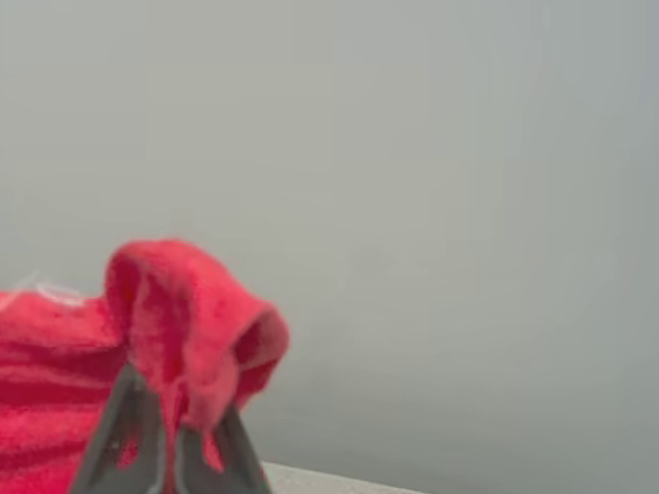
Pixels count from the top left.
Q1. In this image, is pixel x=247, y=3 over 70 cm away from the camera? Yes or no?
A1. No.

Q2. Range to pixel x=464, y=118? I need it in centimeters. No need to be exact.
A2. 52 cm.

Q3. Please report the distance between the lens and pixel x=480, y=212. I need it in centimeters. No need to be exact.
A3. 56 cm.

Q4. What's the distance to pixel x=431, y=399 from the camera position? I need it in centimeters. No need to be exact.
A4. Around 66 cm.

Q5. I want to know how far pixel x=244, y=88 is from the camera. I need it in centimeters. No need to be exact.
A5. About 52 cm.

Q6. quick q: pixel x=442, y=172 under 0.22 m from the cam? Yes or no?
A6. No.

